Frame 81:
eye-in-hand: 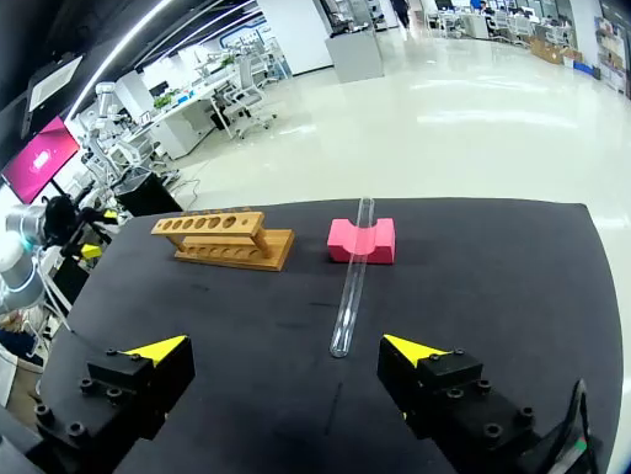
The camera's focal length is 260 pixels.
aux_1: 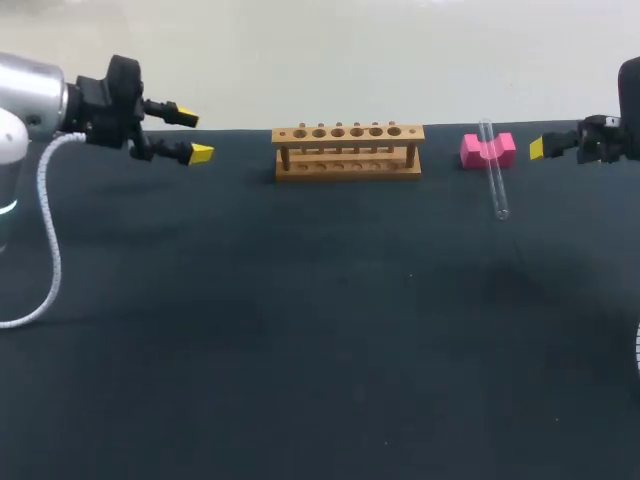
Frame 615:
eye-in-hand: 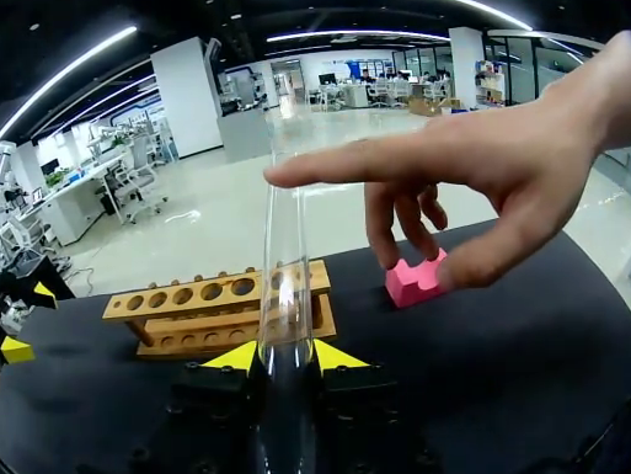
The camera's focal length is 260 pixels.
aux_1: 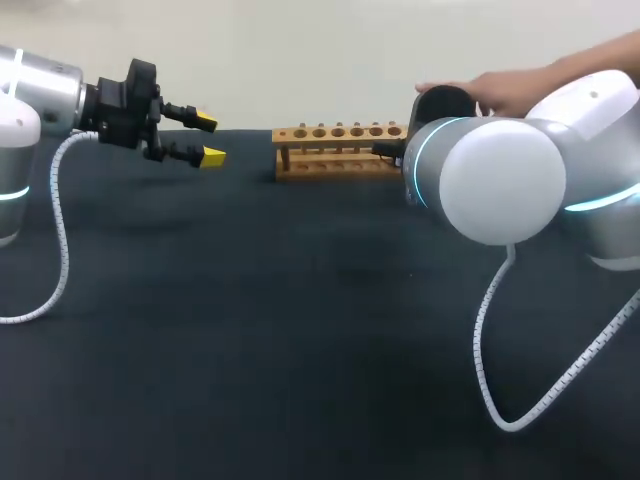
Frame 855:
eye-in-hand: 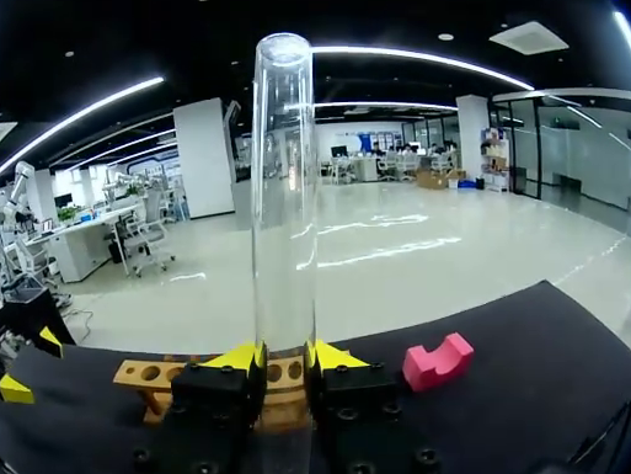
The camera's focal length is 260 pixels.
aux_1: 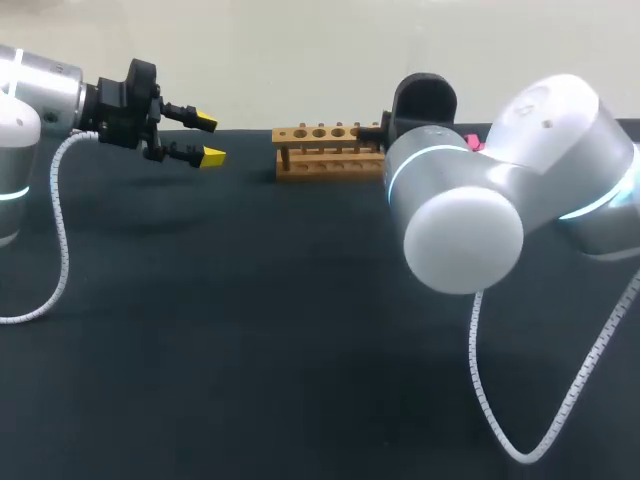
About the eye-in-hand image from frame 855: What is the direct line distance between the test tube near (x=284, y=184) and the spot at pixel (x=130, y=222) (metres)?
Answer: 3.565
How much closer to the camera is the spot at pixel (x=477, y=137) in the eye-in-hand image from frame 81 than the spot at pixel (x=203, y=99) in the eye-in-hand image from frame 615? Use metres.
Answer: 2.294
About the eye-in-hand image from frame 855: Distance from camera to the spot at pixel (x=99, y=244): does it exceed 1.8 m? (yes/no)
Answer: Yes
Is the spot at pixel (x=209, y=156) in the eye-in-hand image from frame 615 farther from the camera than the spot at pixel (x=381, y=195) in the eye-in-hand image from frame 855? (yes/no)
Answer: No
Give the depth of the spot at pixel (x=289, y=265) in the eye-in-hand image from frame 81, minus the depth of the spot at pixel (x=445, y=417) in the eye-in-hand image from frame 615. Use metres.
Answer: 0.196
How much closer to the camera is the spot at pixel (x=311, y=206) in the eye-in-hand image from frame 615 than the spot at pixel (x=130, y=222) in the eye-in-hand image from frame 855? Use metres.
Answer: 0.453
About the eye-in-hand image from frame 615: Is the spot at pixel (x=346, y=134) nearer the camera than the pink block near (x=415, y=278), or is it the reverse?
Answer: pink block near (x=415, y=278)
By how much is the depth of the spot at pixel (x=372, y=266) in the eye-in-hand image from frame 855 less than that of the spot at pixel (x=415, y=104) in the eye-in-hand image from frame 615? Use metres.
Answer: 2.778
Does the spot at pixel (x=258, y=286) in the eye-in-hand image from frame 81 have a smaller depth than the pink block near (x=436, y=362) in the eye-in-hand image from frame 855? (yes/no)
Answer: No
